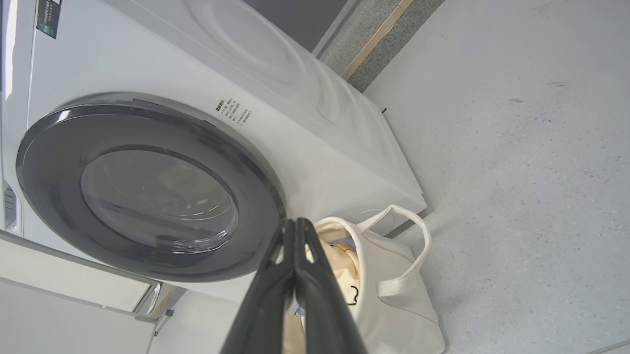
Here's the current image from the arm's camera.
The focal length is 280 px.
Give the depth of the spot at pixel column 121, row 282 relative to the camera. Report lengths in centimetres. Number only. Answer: 223.8
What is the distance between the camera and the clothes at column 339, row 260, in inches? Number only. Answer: 19.9
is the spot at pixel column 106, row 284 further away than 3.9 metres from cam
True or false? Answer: false
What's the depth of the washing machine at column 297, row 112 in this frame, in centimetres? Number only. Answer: 48.1
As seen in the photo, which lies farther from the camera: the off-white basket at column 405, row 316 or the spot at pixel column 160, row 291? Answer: spot at pixel column 160, row 291
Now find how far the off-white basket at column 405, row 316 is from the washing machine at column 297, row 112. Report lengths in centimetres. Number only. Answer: 37.0
